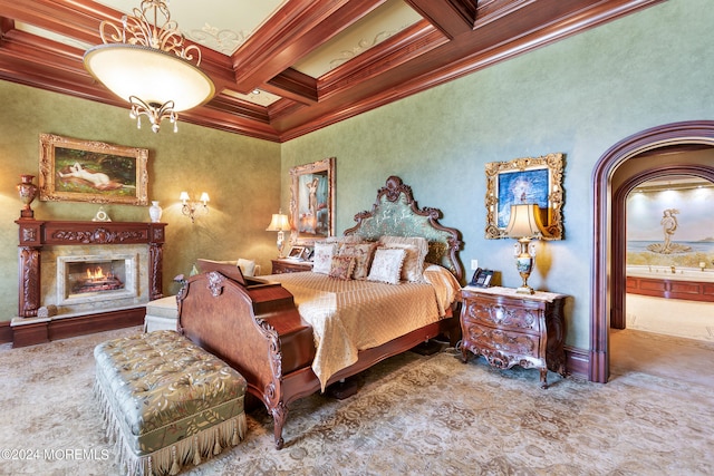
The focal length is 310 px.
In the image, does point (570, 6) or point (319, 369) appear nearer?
point (319, 369)

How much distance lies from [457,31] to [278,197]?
14.7 ft

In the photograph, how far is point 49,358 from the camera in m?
3.40

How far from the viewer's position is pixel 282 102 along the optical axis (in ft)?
17.6

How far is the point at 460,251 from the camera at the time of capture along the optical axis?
12.6 feet

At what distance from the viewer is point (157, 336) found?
2.58m

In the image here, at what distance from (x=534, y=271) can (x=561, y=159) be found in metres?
1.15

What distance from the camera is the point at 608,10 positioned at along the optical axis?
2.79 metres

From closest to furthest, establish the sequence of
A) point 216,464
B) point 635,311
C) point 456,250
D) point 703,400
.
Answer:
point 216,464 → point 703,400 → point 456,250 → point 635,311

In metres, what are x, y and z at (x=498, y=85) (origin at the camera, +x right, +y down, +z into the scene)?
(1.59, -1.72, 3.51)

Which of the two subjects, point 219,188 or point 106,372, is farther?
point 219,188

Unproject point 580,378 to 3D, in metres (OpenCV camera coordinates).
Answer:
(2.08, 1.31, 2.91)

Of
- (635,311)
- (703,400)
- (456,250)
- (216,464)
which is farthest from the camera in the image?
(635,311)

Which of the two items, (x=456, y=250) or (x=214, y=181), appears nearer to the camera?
(x=456, y=250)

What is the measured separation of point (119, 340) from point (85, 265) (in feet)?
9.22

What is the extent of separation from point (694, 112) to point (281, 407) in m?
3.85

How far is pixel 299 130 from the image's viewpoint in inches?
237

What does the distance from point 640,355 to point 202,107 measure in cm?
688

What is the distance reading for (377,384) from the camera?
9.25 ft

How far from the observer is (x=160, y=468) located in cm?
169

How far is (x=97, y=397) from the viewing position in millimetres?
2428

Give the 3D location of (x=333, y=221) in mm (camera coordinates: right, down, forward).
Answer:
(-420, -293, 5469)

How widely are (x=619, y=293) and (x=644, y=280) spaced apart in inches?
151
